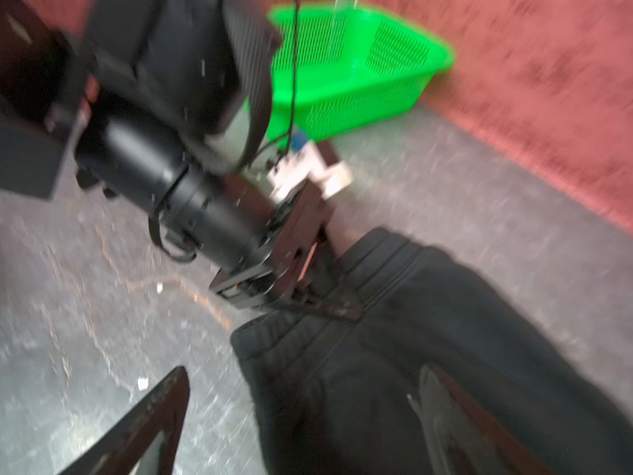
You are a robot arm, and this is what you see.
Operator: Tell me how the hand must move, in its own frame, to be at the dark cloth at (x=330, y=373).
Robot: Right 27 millimeters, then down 115 millimeters, then forward 88 millimeters.
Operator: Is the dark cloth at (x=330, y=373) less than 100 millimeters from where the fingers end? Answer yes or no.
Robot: No.
